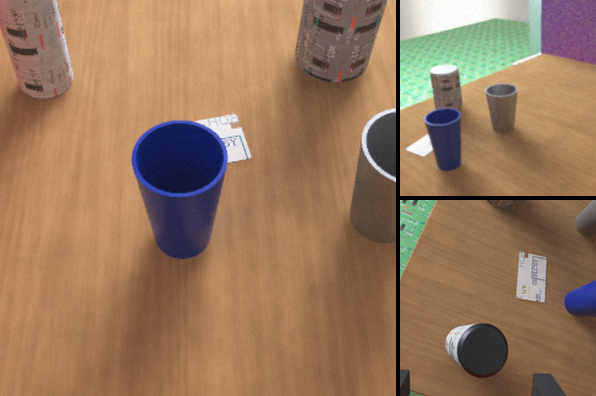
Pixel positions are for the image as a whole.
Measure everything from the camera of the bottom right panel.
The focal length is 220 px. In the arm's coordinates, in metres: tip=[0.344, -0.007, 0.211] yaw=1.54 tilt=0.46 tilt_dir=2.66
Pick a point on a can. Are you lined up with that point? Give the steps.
Can: pixel (478, 349)
Where the gripper would land: (440, 350)
Gap right in the image ≈ 0.027 m
Gap up in the image ≈ 0.011 m
Image right, in the arm's axes = (cos(yaw), sin(yaw)) = (cos(1.54), sin(1.54)) = (0.031, 1.000)
Image up, in the arm's axes = (-sin(yaw), cos(yaw)) = (-1.000, 0.031)
Move = gap right * image right + gap up * image up = 0.027 * (0.031, 1.000) + 0.011 * (-1.000, 0.031) = (-0.010, 0.027) m
Target = tip + move = (0.344, -0.007) + (-0.010, 0.027) = (0.334, 0.020) m
Distance to move = sqrt((-0.010)^2 + 0.027^2) = 0.029 m
Lined up (within 0.02 m)? 0.029 >= 0.02, so no
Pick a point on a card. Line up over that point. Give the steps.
Card: pixel (531, 277)
Where the gripper would land: (440, 350)
Gap right in the image ≈ 0.152 m
Gap up in the image ≈ 0.127 m
Image right, in the arm's axes = (cos(yaw), sin(yaw)) = (cos(1.54), sin(1.54)) = (0.031, 1.000)
Image up, in the arm's axes = (-sin(yaw), cos(yaw)) = (-1.000, 0.031)
Move = gap right * image right + gap up * image up = 0.152 * (0.031, 1.000) + 0.127 * (-1.000, 0.031) = (-0.122, 0.156) m
Target = tip + move = (0.344, -0.007) + (-0.122, 0.156) = (0.222, 0.149) m
Distance to move = sqrt((-0.122)^2 + 0.156^2) = 0.198 m
Lined up before moving (within 0.02 m)? 0.198 >= 0.02, so no
